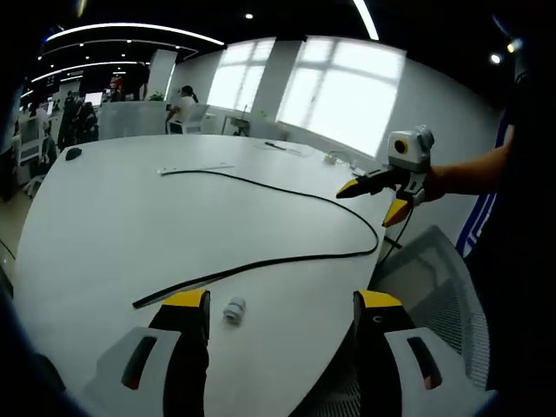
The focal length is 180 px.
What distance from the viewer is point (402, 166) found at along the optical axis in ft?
0.864

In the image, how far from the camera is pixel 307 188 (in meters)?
0.687

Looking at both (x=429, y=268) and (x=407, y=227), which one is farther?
(x=407, y=227)

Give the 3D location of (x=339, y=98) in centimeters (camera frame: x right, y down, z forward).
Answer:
(85.2, -163.2, 222.4)

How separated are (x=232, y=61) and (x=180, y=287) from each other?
4.981 meters

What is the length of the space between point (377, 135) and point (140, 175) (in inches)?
98.26

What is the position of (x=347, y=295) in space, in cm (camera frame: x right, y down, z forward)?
(11.3, 14.4, 27.2)

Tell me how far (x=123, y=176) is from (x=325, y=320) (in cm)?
57.9

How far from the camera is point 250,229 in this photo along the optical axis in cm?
36.2

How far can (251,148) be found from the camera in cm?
105.6

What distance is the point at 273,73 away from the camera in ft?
9.093

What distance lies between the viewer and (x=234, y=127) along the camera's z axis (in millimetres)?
3186

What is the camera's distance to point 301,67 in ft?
8.031

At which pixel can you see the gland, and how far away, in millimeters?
[233,307], 190 millimeters

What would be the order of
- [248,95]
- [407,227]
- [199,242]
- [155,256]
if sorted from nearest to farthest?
[155,256], [199,242], [407,227], [248,95]

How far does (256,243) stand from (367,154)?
2358 millimetres

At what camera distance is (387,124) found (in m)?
1.886

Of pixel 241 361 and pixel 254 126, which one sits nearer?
pixel 241 361
